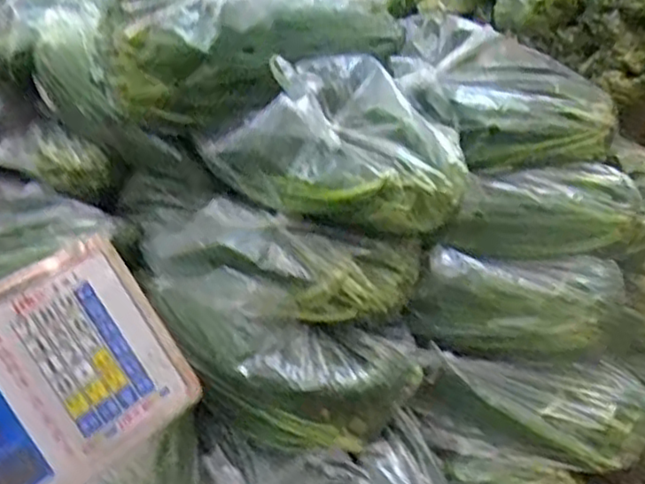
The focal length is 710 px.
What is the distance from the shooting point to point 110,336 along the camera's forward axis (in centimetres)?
52.1

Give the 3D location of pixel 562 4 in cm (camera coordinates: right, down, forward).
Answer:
(38.3, -37.9, 113.0)

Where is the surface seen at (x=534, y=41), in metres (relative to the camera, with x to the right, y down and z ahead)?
(0.356, -0.337, 1.187)

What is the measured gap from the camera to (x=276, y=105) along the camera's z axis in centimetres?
82.9

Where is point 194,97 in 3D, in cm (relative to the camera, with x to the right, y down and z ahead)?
(-16.8, -19.0, 93.2)

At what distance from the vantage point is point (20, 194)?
1039 mm

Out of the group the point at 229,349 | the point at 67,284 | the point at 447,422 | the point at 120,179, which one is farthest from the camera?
the point at 120,179

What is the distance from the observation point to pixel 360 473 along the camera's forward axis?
0.748 meters

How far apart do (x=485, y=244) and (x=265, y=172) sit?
1.077 feet

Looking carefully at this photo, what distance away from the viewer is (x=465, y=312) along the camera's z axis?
35.89 inches

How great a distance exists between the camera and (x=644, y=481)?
93.2cm

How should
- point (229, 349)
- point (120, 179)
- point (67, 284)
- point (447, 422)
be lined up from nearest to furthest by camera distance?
point (67, 284)
point (229, 349)
point (447, 422)
point (120, 179)

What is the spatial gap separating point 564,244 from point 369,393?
36.6 centimetres

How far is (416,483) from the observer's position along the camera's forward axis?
802 mm

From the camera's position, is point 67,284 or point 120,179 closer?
point 67,284

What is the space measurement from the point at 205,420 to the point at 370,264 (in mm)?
275

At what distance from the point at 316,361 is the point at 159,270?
0.279 m

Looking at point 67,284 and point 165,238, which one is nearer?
point 67,284

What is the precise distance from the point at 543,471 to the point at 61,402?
2.004ft

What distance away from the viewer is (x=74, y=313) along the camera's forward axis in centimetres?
51.0

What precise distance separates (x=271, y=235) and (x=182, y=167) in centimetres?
20.3

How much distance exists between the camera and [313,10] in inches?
37.90

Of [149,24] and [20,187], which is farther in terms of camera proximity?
[20,187]
